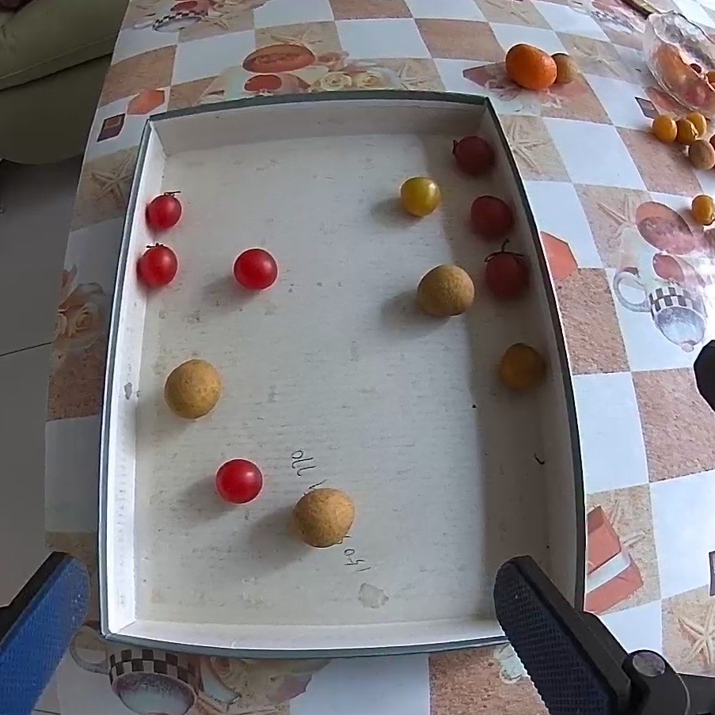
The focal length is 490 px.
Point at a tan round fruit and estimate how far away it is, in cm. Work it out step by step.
Pixel: (325, 510)
Endpoints: (291, 517), (354, 517)
Span in pixels = 354 - 291 = 63 px
True span ≈ 2.7 cm
Depth = focal length × true span / span in pixels = 490 × 2.7 / 63 = 21.0 cm
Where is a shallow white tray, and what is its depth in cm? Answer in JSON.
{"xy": [365, 395], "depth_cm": 23.2}
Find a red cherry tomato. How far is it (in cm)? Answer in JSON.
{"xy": [237, 481], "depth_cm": 21.3}
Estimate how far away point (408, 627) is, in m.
0.20
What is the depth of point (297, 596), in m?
0.21
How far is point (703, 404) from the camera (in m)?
0.21
